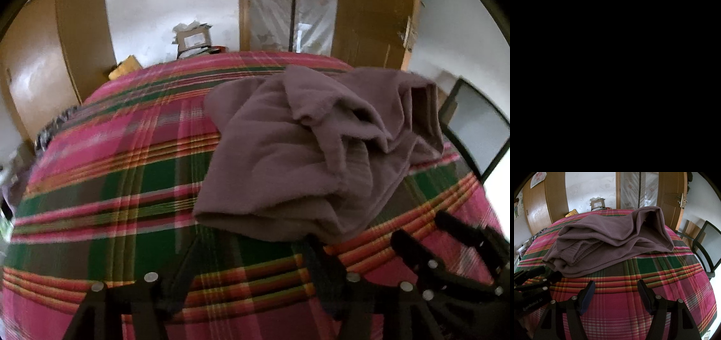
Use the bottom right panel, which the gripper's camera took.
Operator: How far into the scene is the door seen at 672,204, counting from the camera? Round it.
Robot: ~63 cm
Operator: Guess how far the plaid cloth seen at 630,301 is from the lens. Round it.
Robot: ~9 cm
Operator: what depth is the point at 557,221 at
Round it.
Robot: ~41 cm
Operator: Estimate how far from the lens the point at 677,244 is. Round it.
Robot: ~18 cm
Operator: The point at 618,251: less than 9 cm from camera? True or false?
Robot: False
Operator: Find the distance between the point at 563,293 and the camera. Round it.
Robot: ~10 cm
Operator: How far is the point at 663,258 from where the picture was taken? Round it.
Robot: ~14 cm
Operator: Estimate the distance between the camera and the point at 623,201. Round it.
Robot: ~129 cm
